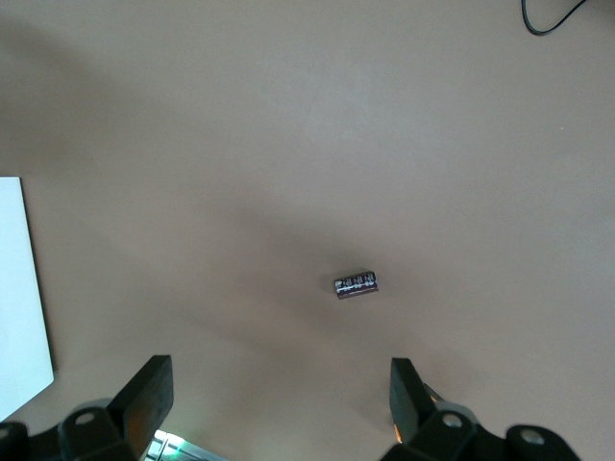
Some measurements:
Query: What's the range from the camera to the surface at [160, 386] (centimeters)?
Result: 14.0 centimeters
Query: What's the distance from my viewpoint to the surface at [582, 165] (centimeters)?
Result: 52.1 centimeters
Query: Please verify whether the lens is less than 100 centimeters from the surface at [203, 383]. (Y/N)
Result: Y
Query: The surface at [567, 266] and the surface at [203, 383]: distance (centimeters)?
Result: 60.6 centimeters
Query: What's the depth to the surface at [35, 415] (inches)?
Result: 26.1 inches
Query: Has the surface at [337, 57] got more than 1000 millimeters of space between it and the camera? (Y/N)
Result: N
